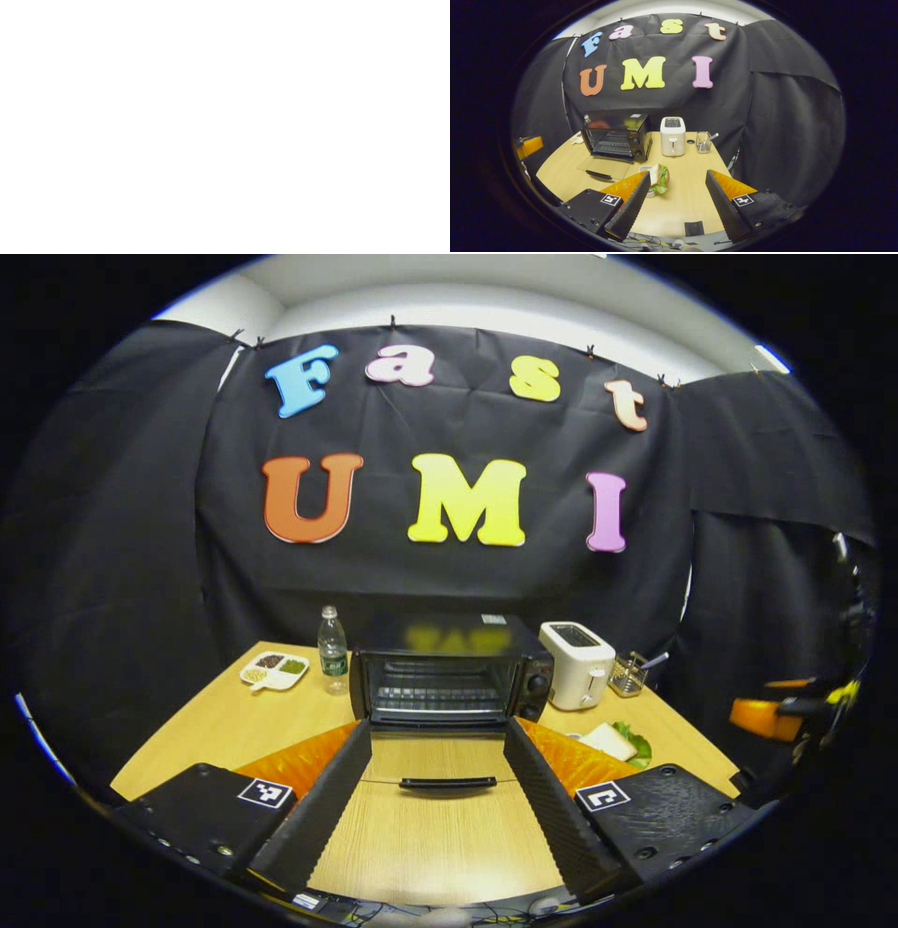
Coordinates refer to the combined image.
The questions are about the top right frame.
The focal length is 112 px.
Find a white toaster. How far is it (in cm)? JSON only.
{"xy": [672, 136], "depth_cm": 51.3}
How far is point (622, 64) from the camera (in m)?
0.68
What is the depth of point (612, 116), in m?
0.60
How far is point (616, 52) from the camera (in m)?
0.62
